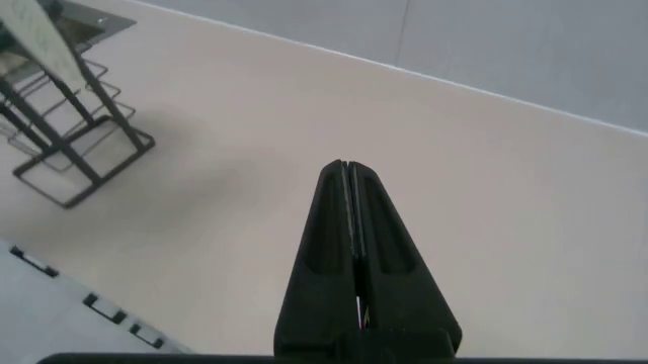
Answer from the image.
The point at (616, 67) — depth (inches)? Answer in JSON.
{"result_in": 19.2}

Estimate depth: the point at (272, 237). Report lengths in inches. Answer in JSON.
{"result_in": 17.4}

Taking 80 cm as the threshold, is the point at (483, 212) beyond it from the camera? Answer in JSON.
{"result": false}

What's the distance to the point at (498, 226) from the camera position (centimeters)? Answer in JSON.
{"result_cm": 46.9}

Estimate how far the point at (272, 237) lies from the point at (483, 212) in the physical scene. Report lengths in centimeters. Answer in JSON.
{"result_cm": 30.5}

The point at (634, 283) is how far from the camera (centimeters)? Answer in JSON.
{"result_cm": 42.1}

